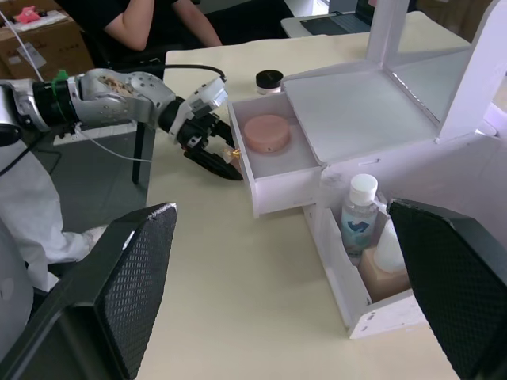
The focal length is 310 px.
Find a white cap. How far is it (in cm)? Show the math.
Pixel: (363, 184)
Edge pixels: (363, 174), (363, 205)
Size in pixels = 205 - 174 = 31 px
Actual size ~ 2.7 cm
Distance = focal length * actual size / size in pixels = 310 * 2.7 / 31 = 27.0 cm
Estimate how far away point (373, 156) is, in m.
0.280
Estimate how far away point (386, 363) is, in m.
0.275
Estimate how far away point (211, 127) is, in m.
0.412
